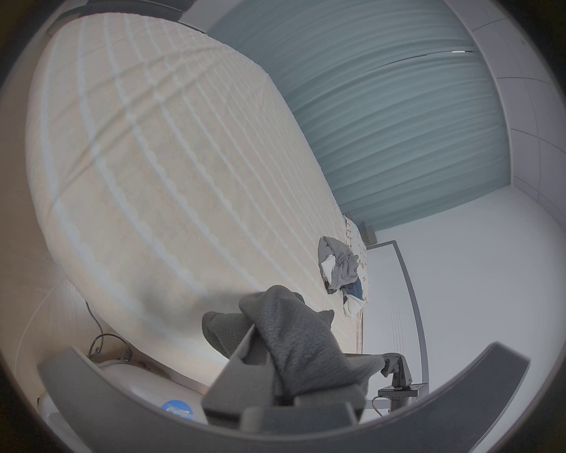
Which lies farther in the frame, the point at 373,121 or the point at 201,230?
the point at 373,121

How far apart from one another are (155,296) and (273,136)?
662mm

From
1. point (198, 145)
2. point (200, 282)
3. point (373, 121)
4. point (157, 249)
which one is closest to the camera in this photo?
point (157, 249)

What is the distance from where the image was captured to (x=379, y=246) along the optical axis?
4.898 feet

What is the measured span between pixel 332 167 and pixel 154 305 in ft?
5.682

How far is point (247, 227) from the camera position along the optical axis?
32.8 centimetres

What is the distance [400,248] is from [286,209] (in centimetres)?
149.6

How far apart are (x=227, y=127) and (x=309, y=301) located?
0.564 meters

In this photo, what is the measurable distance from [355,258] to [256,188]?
53.6 centimetres

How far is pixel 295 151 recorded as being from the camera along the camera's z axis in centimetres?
78.0

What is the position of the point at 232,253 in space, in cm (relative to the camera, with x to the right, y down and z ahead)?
(-9.3, 5.0, 27.4)

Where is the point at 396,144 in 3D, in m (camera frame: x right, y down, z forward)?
(1.145, -0.813, 1.196)

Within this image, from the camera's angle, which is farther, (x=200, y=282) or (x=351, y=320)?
(x=351, y=320)

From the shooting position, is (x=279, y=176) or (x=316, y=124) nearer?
(x=279, y=176)

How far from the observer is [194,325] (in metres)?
0.175

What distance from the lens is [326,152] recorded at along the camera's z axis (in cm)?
148.1

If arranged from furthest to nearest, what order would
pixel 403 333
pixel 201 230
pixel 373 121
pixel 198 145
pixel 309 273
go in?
1. pixel 373 121
2. pixel 403 333
3. pixel 309 273
4. pixel 198 145
5. pixel 201 230

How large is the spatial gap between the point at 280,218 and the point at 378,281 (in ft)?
4.027

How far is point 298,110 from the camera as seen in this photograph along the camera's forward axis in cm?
132.5

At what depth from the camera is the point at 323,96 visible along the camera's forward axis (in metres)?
1.180

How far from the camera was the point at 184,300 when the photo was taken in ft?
0.582

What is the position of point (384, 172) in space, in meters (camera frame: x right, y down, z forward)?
(1.079, -0.570, 1.388)

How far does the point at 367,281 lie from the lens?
1102 mm
